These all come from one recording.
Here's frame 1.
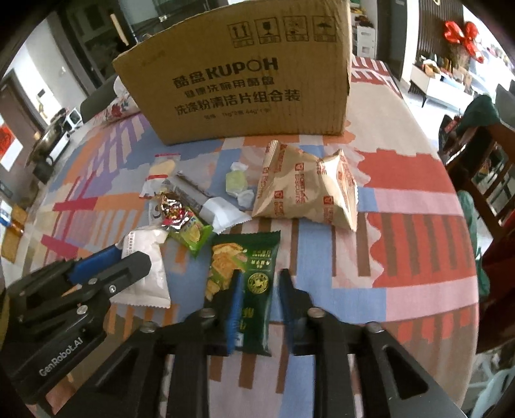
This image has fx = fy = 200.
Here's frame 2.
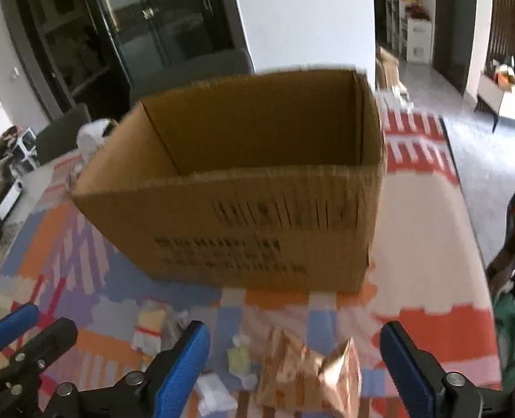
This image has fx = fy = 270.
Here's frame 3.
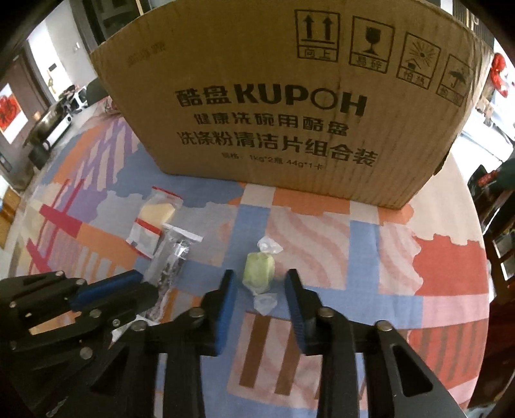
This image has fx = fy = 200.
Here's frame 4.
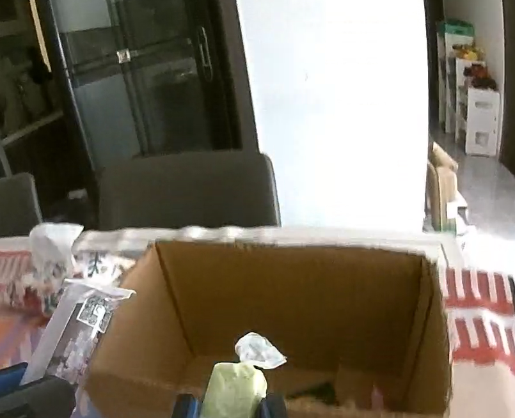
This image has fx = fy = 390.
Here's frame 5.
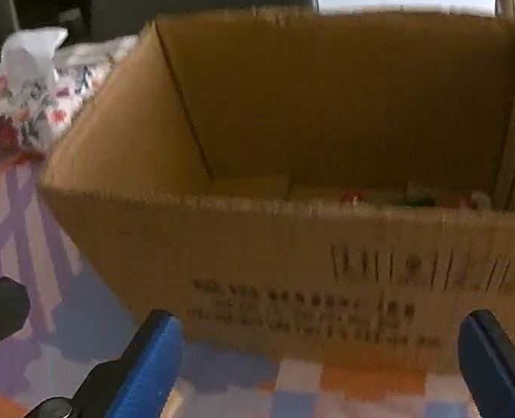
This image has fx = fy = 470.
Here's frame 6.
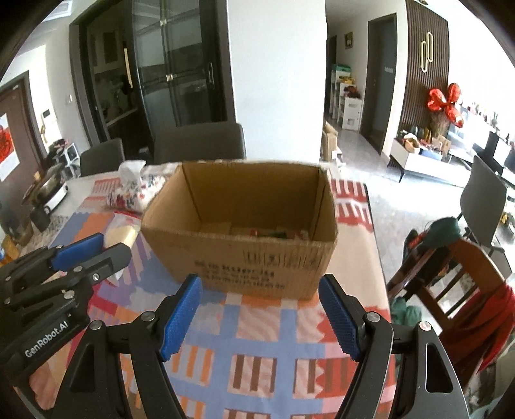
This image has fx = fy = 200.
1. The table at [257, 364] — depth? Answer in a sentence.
It's about 22.0 centimetres away.
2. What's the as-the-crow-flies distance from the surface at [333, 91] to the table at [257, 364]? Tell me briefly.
Straight line: 422.7 centimetres.
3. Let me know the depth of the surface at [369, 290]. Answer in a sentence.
The surface at [369, 290] sits about 28.4 centimetres away.
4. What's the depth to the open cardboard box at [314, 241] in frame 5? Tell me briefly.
Roughly 16.4 centimetres.
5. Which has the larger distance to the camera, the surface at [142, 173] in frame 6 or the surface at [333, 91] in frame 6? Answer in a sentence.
The surface at [333, 91] in frame 6 is deeper.
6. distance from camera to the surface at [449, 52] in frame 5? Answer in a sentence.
Its depth is about 23.7 centimetres.
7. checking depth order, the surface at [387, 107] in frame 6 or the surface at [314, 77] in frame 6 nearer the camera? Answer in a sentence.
The surface at [314, 77] in frame 6 sits closer.
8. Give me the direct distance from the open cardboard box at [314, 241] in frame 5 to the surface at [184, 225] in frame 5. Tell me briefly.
About 5.0 centimetres apart.
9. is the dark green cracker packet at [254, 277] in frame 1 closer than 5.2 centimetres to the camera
no
